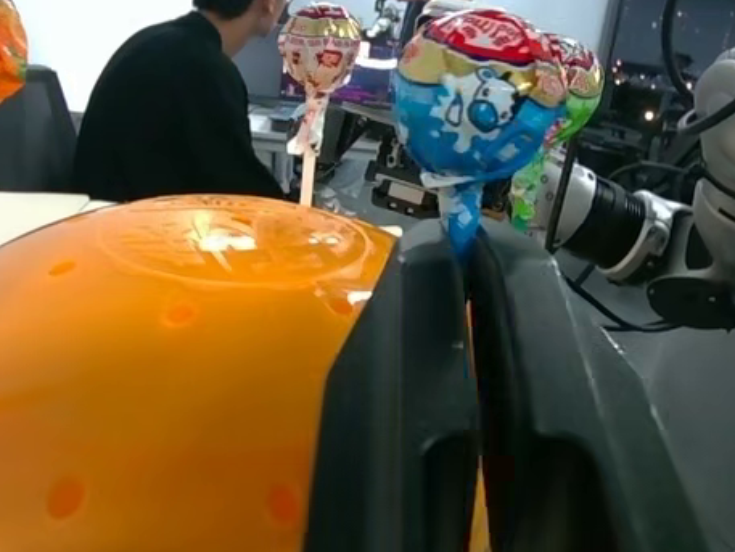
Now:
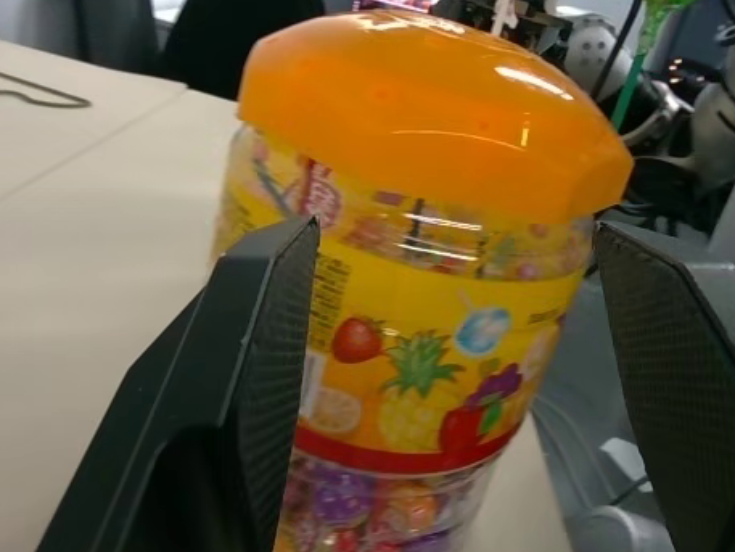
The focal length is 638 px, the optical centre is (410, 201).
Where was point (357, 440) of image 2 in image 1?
out of view
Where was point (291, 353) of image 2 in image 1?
on the gripper
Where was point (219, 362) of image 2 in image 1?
on the gripper
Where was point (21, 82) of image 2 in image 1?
out of view
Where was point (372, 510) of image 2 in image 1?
out of view
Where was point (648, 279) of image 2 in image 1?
on the gripper
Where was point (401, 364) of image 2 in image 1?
out of view
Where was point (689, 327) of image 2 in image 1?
on the gripper
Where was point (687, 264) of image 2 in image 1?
on the gripper
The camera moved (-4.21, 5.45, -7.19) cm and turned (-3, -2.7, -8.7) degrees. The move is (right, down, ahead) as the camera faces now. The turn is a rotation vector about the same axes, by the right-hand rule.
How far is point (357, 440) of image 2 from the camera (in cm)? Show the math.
Same point in image 1: out of view, so can't triangulate
Depth ≈ 19.9 cm
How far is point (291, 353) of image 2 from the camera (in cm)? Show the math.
Same point in image 1: it moves with the camera, so can't triangulate
Depth ≈ 8.2 cm
